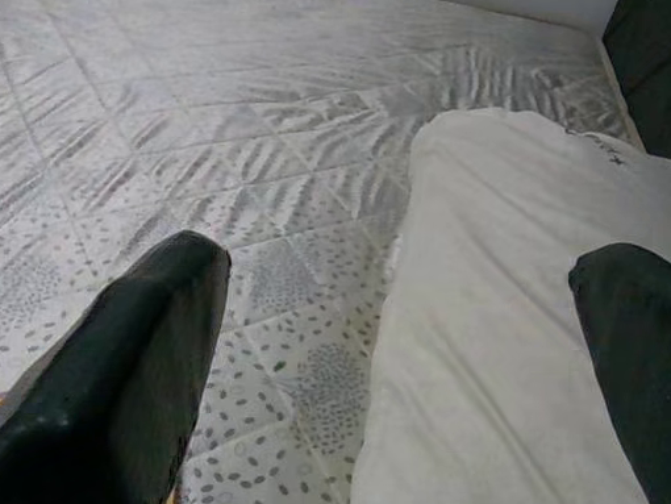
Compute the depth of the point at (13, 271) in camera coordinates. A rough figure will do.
Close to 53 cm.
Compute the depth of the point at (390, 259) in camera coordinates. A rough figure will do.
Close to 62 cm.
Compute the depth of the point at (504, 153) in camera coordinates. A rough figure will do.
Close to 55 cm.
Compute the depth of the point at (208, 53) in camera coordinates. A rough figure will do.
Close to 91 cm.
